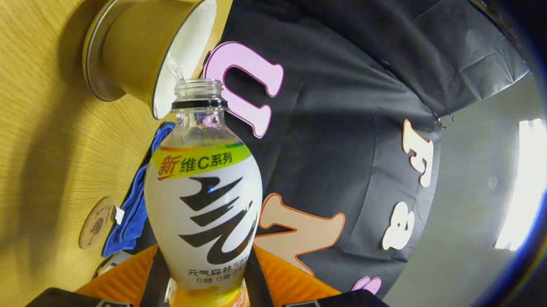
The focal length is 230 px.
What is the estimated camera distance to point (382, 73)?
0.785 meters

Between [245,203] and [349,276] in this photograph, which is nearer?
[245,203]

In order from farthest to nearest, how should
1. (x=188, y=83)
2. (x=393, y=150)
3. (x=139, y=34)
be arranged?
(x=393, y=150), (x=188, y=83), (x=139, y=34)

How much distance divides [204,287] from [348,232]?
822 millimetres

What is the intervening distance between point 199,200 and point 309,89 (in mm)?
724

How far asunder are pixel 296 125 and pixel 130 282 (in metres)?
0.707

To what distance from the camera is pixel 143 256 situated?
0.334 ft

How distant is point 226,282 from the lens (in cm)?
10.0

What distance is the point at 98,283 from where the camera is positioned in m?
0.064

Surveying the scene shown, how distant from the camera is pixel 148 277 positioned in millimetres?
83

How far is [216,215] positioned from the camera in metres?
0.085

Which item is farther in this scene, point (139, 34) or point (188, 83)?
point (188, 83)

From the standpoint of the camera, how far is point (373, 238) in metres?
0.859

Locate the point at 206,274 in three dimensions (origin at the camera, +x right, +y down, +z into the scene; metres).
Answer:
(-0.028, 0.068, 0.092)

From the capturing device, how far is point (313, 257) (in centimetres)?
71.2

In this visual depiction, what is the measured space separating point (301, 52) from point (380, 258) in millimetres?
1043

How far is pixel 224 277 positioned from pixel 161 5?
146 millimetres

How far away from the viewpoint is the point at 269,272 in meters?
0.105

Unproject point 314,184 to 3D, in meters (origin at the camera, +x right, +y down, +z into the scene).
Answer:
(0.146, 0.121, 0.771)

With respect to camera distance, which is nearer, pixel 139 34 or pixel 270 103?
pixel 139 34

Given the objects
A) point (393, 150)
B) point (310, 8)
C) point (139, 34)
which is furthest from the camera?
point (393, 150)

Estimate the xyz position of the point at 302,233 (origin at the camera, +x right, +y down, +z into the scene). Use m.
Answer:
(0.108, 0.291, 0.692)

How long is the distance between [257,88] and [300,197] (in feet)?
1.417
